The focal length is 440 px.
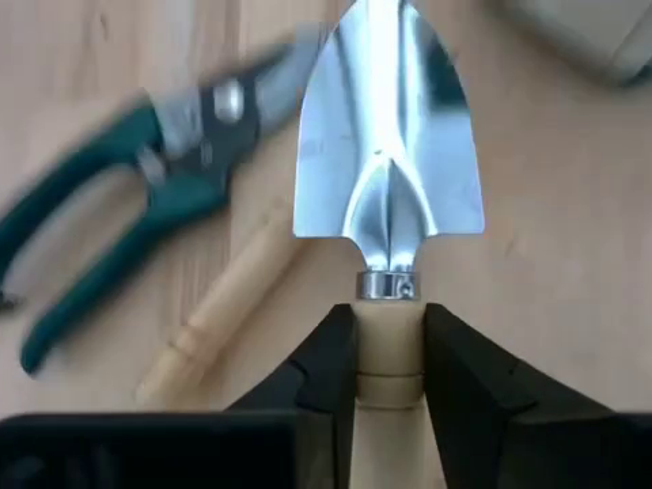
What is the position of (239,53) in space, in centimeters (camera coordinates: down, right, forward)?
(-8.1, -3.7, 18.9)

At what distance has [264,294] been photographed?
0.521 ft

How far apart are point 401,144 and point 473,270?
0.066 m

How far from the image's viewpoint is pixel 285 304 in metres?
0.156

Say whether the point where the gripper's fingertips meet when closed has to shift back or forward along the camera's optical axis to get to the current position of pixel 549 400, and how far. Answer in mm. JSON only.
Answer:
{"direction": "back", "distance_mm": 49}

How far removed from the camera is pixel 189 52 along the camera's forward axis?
0.635ft

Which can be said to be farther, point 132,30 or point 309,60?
point 132,30

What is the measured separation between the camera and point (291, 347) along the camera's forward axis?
152 mm

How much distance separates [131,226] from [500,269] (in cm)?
13.1

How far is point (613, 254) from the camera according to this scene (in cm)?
14.4

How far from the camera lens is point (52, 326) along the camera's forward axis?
15.4 cm

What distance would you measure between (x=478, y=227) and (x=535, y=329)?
0.061 m

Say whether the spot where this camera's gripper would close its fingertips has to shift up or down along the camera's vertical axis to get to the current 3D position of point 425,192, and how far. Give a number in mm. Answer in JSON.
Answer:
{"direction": "up", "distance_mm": 31}

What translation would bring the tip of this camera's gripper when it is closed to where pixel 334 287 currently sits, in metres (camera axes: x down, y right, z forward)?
(-0.004, -0.011, 0.047)

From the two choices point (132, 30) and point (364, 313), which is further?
point (132, 30)

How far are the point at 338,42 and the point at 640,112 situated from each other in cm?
12.1

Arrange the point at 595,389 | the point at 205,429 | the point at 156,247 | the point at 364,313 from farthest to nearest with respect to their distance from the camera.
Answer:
the point at 156,247, the point at 595,389, the point at 364,313, the point at 205,429

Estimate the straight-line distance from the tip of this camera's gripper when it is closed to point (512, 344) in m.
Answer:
0.058

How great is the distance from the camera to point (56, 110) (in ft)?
0.642

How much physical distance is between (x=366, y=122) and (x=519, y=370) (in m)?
0.064

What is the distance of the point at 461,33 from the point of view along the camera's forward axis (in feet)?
0.576

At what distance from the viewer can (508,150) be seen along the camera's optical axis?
159 mm

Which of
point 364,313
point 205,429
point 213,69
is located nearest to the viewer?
point 205,429

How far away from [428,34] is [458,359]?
7.9 centimetres

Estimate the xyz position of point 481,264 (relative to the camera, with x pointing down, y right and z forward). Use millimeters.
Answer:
(7, 54, 150)

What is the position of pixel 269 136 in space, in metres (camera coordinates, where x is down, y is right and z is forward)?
(-0.043, -0.022, 0.176)

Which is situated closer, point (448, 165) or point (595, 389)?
point (448, 165)
